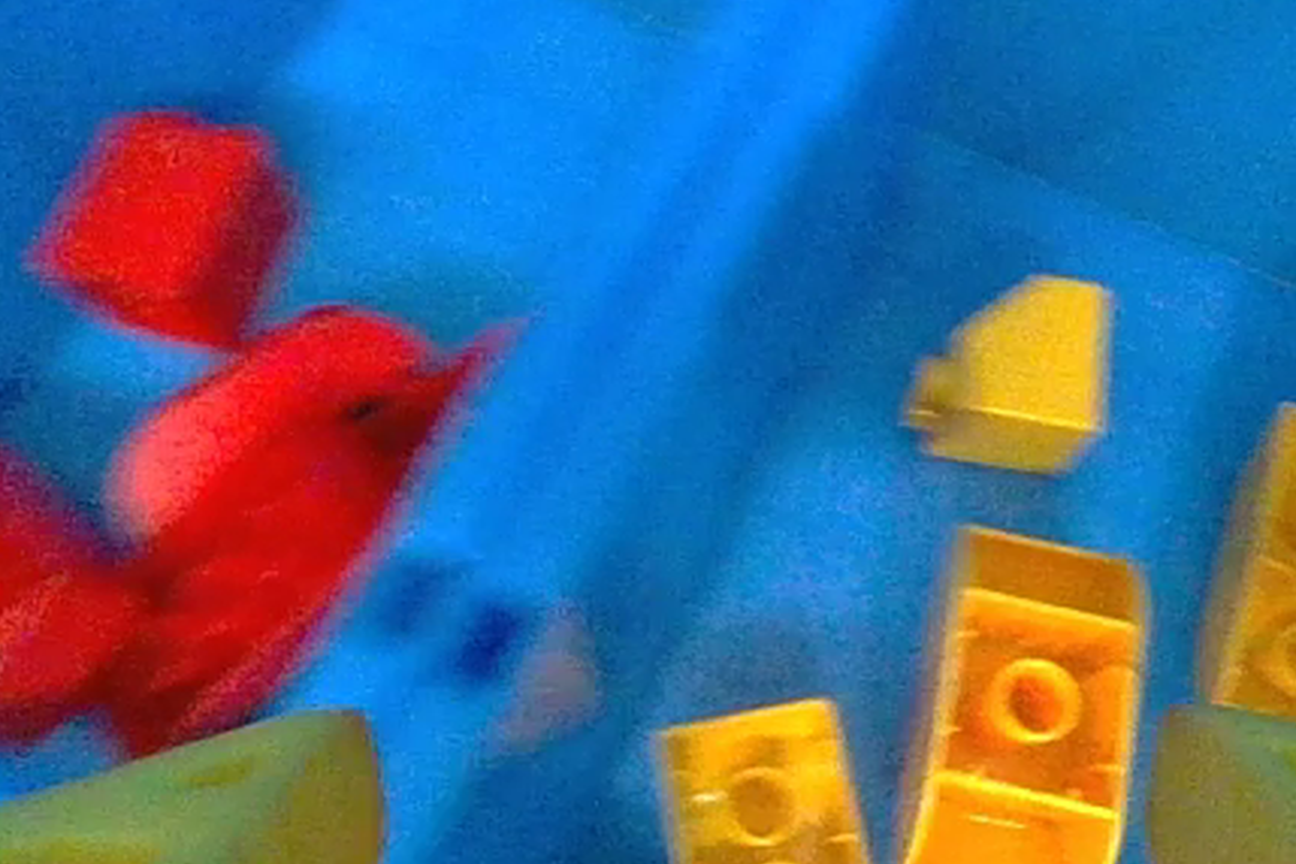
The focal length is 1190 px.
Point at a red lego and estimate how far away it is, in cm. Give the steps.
Pixel: (167, 234)
Endpoints: (124, 320), (220, 128)
Span in the image = sqrt((220 - 124)**2 + (320 - 128)**2) = 215 px
True span ~ 4.5 cm
Distance = focal length * true span / span in the image = 1190 * 4.5 / 215 = 24.9 cm
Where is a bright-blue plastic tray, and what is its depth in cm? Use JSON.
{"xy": [575, 31], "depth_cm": 29.8}
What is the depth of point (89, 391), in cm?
25.8
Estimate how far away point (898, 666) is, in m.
0.238
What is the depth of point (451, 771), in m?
0.129
